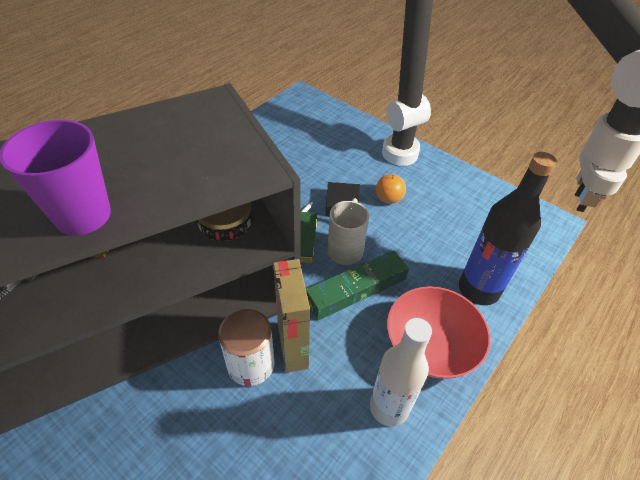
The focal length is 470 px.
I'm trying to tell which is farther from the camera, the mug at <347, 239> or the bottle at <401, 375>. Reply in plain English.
Of the mug at <347, 239> and the bottle at <401, 375>, the more remote from the camera is the mug.
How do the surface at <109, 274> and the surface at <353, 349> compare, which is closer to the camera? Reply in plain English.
For the surface at <109, 274> versus the surface at <353, 349>, closer to the camera is the surface at <109, 274>.
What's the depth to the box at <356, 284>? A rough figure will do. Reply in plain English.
The distance from the camera to the box at <356, 284> is 0.81 m.
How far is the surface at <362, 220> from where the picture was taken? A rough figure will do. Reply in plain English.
The depth of the surface at <362, 220> is 0.86 m.
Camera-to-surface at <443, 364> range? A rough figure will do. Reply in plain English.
Along the camera's viewing axis, the surface at <443, 364> is 0.75 m out.
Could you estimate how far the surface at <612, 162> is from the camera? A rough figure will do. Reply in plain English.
The surface at <612, 162> appears at a camera distance of 0.61 m.
